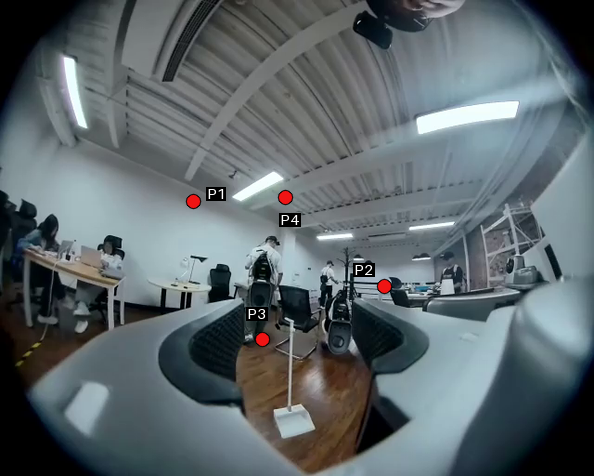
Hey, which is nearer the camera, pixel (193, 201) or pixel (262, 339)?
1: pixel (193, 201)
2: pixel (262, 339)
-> 2
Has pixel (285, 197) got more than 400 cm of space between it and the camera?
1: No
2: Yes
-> 1
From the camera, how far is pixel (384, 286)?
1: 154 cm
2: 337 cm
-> 2
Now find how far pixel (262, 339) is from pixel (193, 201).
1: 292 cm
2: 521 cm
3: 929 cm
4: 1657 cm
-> 1
